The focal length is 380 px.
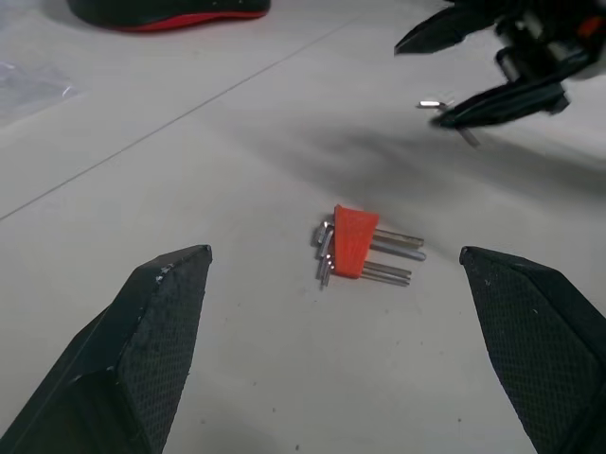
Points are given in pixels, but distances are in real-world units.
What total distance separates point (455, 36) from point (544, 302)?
0.206 metres

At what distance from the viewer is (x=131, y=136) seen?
295 mm

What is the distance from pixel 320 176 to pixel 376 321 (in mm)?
119

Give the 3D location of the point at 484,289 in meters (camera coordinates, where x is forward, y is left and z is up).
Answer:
(0.092, -0.045, -0.015)

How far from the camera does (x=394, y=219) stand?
10.03 inches

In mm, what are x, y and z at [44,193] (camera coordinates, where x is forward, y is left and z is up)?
(245, 173, 24)

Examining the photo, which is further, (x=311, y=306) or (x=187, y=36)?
(x=187, y=36)

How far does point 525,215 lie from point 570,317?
0.776 feet

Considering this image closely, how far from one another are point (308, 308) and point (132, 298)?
0.144 metres

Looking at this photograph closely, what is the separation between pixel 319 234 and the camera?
0.785 feet

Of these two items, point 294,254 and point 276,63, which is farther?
point 276,63

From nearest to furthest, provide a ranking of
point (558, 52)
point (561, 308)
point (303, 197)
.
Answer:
point (561, 308)
point (558, 52)
point (303, 197)

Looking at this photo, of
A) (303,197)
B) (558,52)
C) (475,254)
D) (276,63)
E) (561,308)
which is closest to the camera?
(561,308)

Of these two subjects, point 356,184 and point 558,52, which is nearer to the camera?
point 558,52

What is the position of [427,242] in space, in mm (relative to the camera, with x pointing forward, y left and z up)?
(244, -81, -9)

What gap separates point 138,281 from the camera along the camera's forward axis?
73 mm

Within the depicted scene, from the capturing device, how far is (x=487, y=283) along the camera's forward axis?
0.090 meters

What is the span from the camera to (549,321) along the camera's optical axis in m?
0.067

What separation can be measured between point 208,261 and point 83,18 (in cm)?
46.0

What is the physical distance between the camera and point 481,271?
9.3cm

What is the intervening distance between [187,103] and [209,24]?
7.95 inches

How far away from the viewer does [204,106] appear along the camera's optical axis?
335 millimetres

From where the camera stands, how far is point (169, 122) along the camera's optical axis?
1.029ft
